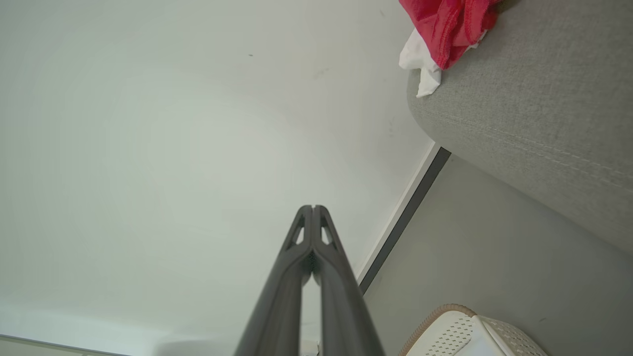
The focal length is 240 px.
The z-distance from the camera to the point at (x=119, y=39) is 49.0cm.
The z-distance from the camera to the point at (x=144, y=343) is 96.5cm.
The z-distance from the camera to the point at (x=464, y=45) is 20.8cm.
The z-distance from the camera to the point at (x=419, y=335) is 45.8cm.
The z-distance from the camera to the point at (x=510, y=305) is 45.0cm.
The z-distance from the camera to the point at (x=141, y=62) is 51.5cm.
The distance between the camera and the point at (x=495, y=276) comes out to 49.2cm.
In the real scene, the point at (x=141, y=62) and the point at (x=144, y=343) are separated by 106.3cm, point to point.
